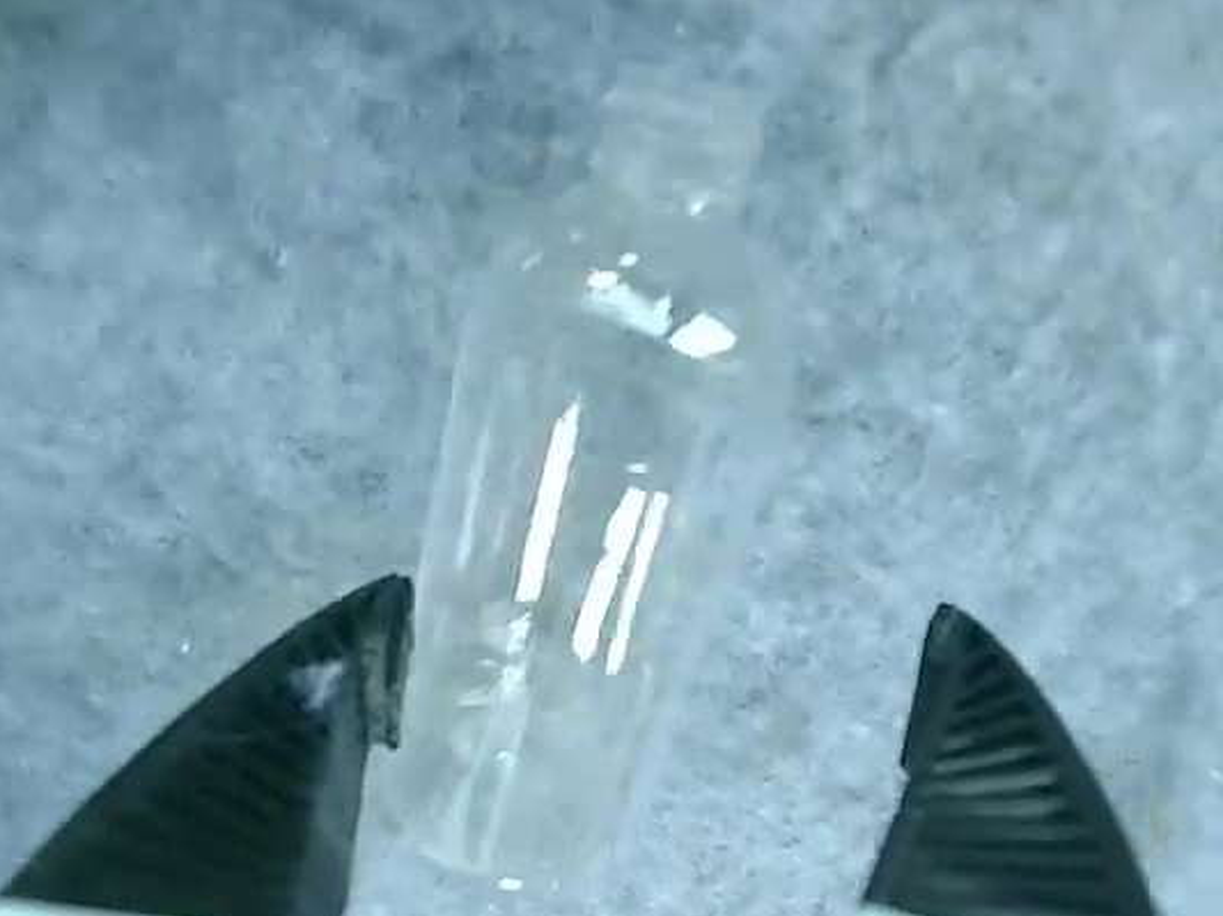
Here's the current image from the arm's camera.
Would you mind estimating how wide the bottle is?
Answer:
5.0 cm
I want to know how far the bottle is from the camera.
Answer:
15.5 cm
